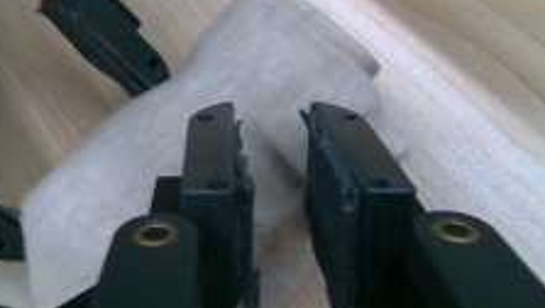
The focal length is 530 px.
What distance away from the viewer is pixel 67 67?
167 millimetres

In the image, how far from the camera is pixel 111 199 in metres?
0.101

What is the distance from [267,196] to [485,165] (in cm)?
7.9

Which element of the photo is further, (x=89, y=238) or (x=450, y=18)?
(x=450, y=18)

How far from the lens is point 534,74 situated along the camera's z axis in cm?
15.8

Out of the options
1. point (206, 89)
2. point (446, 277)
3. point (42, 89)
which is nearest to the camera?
point (446, 277)

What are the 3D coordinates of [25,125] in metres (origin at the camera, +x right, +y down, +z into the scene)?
(-0.078, -0.009, 0.161)

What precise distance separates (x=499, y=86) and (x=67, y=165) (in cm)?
12.1

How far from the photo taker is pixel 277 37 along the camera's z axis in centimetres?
10.0

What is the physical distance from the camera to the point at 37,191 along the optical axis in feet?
0.355

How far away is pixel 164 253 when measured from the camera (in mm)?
60

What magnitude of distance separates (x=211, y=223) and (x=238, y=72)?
4.0 centimetres

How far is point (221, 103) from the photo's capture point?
9.7 centimetres

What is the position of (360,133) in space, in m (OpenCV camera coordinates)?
(0.014, -0.003, 0.085)

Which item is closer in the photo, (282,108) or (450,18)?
(282,108)

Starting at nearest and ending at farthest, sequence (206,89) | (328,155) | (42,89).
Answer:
(328,155) → (206,89) → (42,89)

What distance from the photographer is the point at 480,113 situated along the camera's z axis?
0.155 meters

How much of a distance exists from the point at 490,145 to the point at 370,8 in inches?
2.16

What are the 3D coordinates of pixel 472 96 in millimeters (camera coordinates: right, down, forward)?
(57, -17, 157)

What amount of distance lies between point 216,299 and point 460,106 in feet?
0.359

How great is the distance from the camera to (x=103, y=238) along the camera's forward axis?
0.326ft

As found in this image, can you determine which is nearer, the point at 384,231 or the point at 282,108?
the point at 384,231
